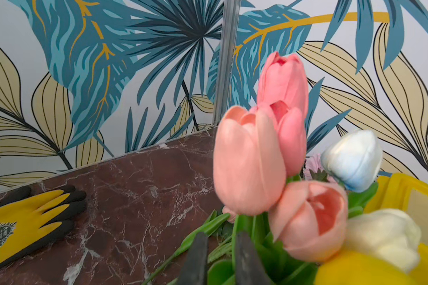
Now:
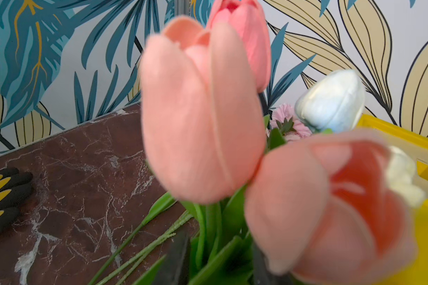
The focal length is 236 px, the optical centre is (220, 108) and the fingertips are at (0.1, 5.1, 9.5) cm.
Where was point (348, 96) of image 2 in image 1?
[368, 154]
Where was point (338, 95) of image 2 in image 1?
[360, 152]
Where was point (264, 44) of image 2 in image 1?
[304, 94]
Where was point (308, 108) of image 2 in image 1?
[334, 162]
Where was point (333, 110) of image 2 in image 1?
[356, 165]
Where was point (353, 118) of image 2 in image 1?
[373, 173]
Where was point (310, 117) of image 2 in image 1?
[336, 170]
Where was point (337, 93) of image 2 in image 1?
[358, 151]
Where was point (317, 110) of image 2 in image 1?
[342, 164]
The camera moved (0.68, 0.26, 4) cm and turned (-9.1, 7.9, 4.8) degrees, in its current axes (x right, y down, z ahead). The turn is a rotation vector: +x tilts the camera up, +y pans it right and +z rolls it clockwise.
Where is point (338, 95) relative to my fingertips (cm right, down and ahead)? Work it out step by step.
Same point in image 1: (360, 152)
Lens distortion: small
With the camera's turn undone = (360, 152) rotated by (9.1, -7.9, -4.8) degrees = (319, 103)
Parallax in x = 319 - 338 = -19 px
Pixels from centre = 319 - 220 = 99 px
Depth = (focal length × move right - pixels from centre × move ahead) / parallax = (236 × 0.68 - 99 × 4) / (-19) = (160.48 - 396) / (-19) = -235.52 / (-19) = 12.4 cm
Right of the camera = (x - centre x) × depth / focal length = (338 - 220) × 12.4 / 236 = 6.2 cm
Down from the camera = (y - centre y) × depth / focal length = (95 - 108) × 12.4 / 236 = -0.7 cm
Offset = (right, down, depth) - fingertips = (6.2, -0.7, 12.4) - (0.1, 5.1, 9.5) = (6.1, -5.8, 2.9) cm
Would the fingertips close on that exact spot? no
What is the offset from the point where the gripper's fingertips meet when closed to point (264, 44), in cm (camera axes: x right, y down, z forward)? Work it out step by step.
Same point in image 1: (304, 94)
Lens distortion: small, but non-square pixels can throw off triangulation
Estimated depth ≈ 11.3 cm
Right of the camera ≈ 2.1 cm
Down from the camera ≈ -2.8 cm
Offset = (right, down, depth) - fingertips = (2.1, -2.8, 11.3) - (0.1, 5.1, 9.5) = (2.0, -7.9, 1.8) cm
Would the fingertips close on that exact spot? no
